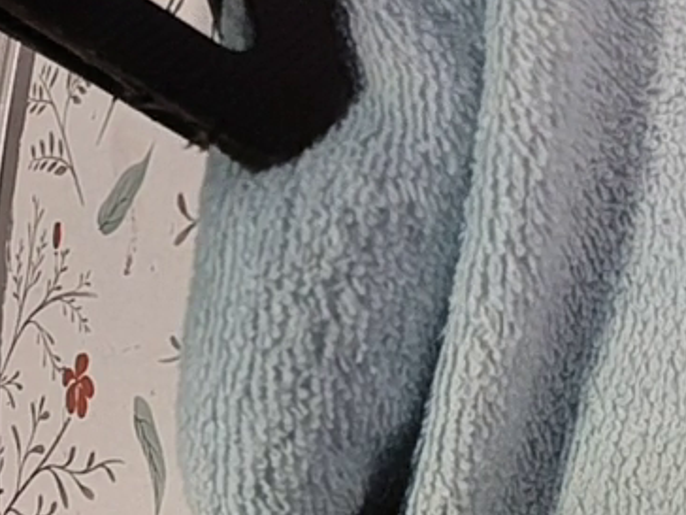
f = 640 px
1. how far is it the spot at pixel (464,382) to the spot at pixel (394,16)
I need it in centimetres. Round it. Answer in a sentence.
The segment joining the spot at pixel (464,382) and the spot at pixel (394,16) has a length of 5 cm.
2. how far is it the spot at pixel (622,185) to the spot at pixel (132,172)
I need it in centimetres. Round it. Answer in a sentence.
The segment joining the spot at pixel (622,185) and the spot at pixel (132,172) has a length of 13 cm.
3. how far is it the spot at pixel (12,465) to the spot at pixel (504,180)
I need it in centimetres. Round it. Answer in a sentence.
The segment joining the spot at pixel (12,465) and the spot at pixel (504,180) has a length of 20 cm.
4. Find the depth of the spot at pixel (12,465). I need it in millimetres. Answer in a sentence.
Measured from the camera, the spot at pixel (12,465) is 197 mm away.
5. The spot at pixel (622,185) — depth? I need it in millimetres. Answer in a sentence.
In camera coordinates, the spot at pixel (622,185) has a depth of 86 mm.
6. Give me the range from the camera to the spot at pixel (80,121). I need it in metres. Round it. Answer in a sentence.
Seen from the camera, the spot at pixel (80,121) lies at a depth of 0.19 m.
